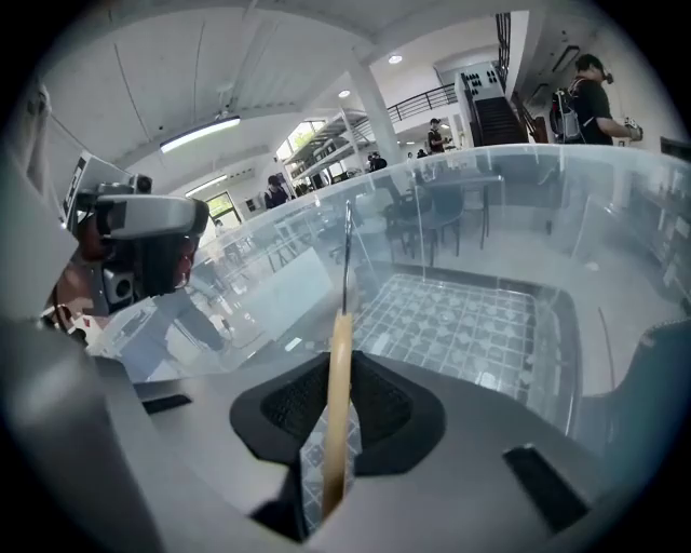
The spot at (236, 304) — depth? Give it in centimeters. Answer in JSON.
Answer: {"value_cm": 21.4}
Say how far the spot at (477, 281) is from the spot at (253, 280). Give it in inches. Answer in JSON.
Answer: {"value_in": 18.1}
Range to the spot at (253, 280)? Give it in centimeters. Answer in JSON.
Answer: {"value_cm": 23.1}
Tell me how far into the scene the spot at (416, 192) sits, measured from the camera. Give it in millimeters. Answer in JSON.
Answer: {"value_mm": 320}
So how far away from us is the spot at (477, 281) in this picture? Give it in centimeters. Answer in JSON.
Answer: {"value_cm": 32.1}
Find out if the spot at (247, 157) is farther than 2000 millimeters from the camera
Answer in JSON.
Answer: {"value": true}
